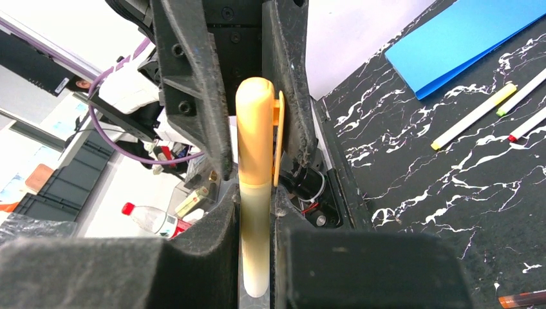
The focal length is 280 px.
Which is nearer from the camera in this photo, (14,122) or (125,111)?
(125,111)

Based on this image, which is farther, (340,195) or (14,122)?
(14,122)

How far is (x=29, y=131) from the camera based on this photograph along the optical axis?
7.944 feet

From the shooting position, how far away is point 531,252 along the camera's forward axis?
0.275 metres

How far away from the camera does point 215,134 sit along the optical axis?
0.345 feet

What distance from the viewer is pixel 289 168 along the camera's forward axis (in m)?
0.459

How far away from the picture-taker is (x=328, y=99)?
68.6 centimetres

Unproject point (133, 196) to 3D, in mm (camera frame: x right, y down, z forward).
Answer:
(-1180, 326, 2343)

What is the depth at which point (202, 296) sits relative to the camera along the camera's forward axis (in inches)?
2.37

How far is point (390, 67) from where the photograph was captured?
1.874 feet

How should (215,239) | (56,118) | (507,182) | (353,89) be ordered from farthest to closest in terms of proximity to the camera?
(56,118) → (353,89) → (507,182) → (215,239)

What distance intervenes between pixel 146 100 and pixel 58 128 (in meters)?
2.849

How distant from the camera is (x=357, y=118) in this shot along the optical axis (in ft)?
1.867

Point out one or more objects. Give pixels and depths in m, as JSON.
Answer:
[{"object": "pale barrel", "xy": [255, 237], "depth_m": 0.132}, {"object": "orange pen cap", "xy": [255, 129], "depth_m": 0.104}]

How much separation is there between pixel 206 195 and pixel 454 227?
26.61 inches

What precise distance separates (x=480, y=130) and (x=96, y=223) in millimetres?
2401

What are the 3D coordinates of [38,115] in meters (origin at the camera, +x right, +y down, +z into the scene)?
(-2.131, -0.379, 2.500)

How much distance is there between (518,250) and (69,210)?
2469 mm
